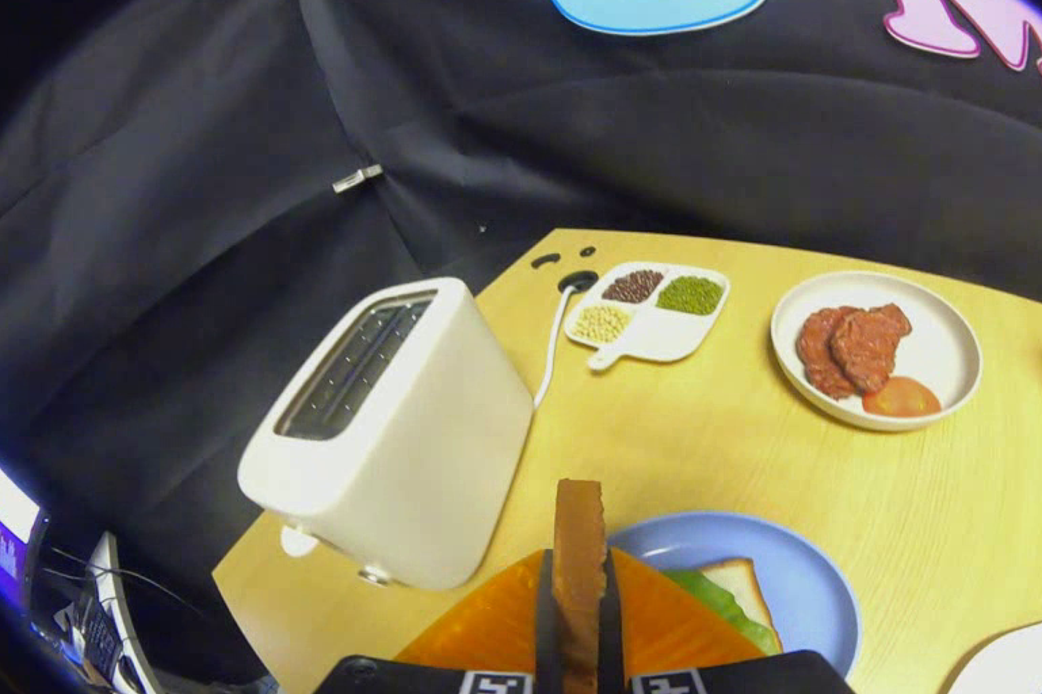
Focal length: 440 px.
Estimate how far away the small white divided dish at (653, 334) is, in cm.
47.0
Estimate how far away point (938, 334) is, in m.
0.33
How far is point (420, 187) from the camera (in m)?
0.79
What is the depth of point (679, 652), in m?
0.08
